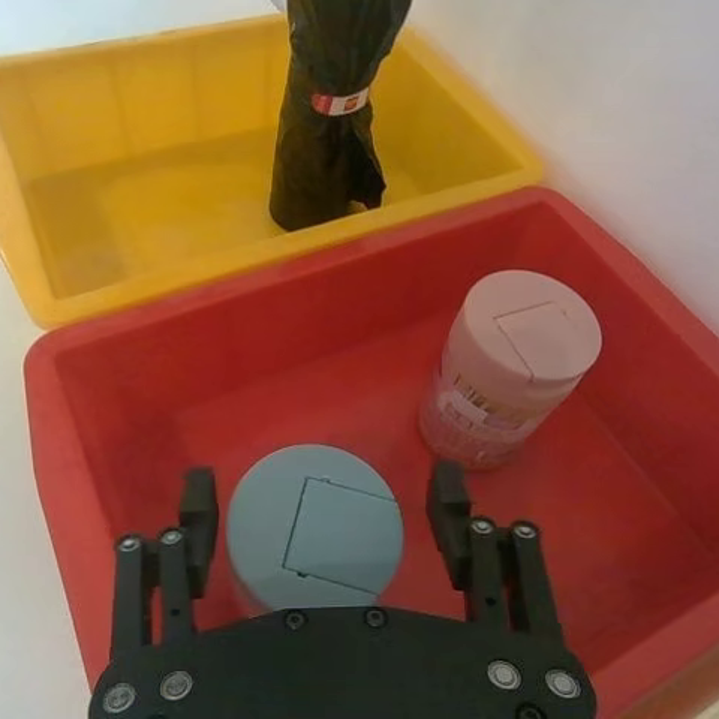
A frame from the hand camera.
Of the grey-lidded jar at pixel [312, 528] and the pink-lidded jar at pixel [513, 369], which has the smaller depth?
grey-lidded jar
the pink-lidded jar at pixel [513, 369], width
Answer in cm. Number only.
4.8
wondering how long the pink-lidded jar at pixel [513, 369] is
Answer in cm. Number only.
8.5
